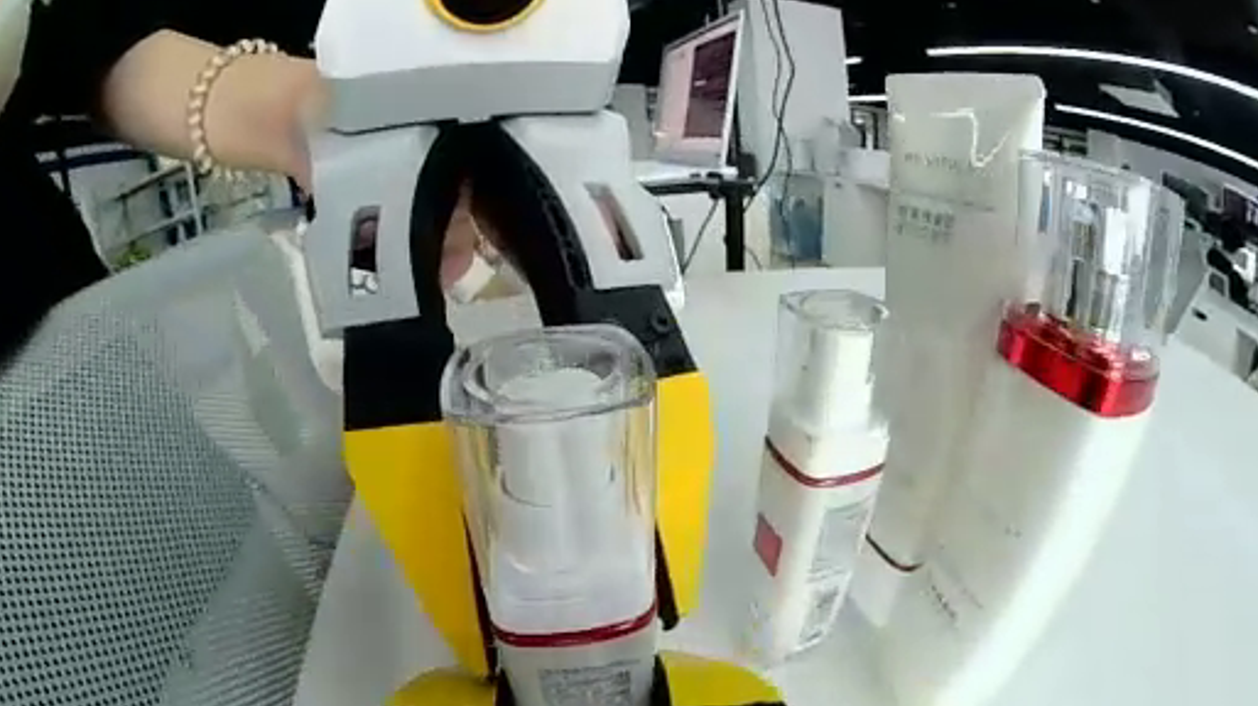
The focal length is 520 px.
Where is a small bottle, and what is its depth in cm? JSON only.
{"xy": [555, 481], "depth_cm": 7.2}
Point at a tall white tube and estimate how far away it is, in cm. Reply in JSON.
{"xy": [955, 285], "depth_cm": 10.9}
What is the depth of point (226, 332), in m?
0.255
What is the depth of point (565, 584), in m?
0.078
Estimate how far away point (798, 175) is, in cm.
349.8
